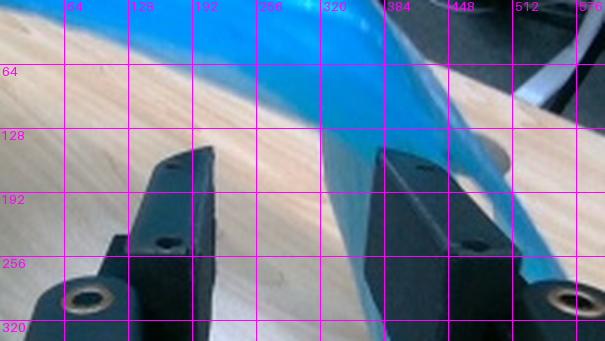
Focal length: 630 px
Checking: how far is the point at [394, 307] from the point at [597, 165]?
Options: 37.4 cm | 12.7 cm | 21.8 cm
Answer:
37.4 cm
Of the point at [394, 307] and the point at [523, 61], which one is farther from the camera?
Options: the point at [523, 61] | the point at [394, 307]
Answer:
the point at [523, 61]
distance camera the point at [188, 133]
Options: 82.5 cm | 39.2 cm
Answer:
39.2 cm
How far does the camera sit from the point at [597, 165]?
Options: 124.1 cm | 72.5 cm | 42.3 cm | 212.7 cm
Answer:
42.3 cm
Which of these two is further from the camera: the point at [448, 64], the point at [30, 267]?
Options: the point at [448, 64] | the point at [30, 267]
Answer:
the point at [448, 64]
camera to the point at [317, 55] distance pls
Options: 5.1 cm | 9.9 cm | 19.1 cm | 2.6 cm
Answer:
9.9 cm
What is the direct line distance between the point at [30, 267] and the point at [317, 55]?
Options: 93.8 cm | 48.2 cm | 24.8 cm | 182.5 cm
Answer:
24.8 cm
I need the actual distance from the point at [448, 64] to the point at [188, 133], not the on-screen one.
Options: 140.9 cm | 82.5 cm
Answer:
140.9 cm
